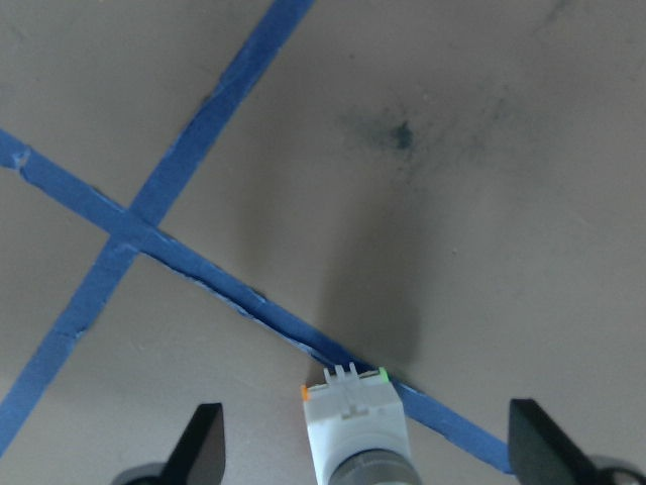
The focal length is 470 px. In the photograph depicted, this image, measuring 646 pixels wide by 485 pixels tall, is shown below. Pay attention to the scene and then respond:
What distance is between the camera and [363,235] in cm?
16.8

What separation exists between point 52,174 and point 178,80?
0.050 metres

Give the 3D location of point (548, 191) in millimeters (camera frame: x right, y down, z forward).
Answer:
(83, -18, 176)

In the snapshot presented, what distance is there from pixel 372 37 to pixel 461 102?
0.127ft

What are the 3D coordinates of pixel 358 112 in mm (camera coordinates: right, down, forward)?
(10, -44, 162)

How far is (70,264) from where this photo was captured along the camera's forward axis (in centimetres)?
15.4

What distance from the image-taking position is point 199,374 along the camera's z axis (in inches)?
6.52

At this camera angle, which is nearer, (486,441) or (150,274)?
(150,274)

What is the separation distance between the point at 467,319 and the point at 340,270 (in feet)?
0.176

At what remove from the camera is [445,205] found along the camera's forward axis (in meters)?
0.171

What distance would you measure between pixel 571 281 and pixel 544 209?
0.031 m

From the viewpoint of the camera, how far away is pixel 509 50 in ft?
0.547

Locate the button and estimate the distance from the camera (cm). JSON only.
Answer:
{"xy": [358, 441], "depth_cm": 13.6}

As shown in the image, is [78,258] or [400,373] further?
[400,373]

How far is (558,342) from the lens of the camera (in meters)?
0.186

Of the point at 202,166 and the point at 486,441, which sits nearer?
the point at 202,166

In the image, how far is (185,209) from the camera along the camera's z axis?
157mm

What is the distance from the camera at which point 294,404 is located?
6.78 inches
